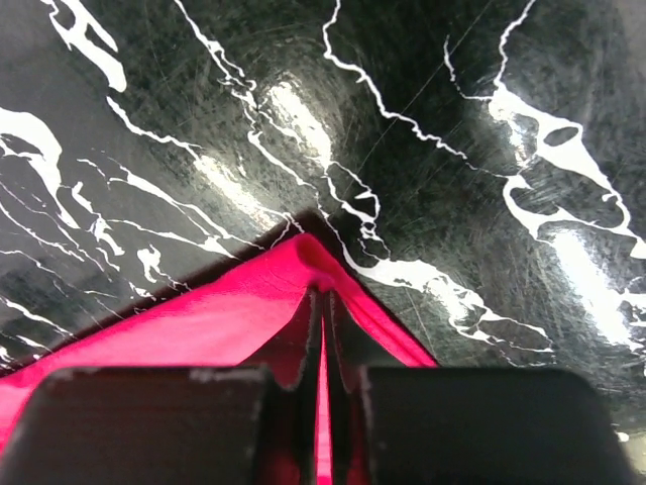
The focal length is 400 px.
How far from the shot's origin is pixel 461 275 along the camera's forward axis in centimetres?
13.4

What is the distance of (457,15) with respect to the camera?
0.084 m

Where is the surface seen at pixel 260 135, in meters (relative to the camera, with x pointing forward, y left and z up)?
(0.114, 0.019, 0.032)

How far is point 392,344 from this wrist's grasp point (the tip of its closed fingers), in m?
0.039

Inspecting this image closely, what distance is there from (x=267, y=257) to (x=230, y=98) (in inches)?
2.26

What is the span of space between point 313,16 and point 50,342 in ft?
0.812

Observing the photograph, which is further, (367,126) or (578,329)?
(578,329)

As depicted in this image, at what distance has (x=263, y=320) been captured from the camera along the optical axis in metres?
0.169

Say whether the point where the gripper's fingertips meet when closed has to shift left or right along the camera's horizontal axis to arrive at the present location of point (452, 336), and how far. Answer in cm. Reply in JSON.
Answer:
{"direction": "right", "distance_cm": 5.2}

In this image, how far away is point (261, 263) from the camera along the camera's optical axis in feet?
0.481

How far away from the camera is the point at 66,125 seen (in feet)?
0.413

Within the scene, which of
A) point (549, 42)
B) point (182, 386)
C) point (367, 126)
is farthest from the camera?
point (367, 126)

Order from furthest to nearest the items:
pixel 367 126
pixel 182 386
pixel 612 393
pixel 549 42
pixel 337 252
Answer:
pixel 612 393 → pixel 337 252 → pixel 367 126 → pixel 549 42 → pixel 182 386

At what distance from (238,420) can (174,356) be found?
0.625 ft

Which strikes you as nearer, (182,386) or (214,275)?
(182,386)

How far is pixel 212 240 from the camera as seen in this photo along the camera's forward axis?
0.148 metres

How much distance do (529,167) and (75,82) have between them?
5.15 inches

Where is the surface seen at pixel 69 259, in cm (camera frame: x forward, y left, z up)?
(17.5, 11.6, -0.6)

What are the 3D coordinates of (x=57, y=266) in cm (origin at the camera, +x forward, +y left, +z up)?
(18.1, 12.5, -0.9)

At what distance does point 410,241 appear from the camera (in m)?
0.129

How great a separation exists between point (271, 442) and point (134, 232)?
0.134 m

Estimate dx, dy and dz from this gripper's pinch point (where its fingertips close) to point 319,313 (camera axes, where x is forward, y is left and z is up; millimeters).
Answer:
(-29, 1, -1)

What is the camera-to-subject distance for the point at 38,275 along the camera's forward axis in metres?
0.190

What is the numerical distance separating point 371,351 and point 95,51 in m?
0.108

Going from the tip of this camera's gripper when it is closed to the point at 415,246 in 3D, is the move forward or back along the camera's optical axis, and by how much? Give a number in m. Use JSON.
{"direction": "back", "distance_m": 0.020}

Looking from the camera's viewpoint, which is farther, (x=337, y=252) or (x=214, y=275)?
(x=214, y=275)

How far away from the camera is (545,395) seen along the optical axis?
3.3 centimetres
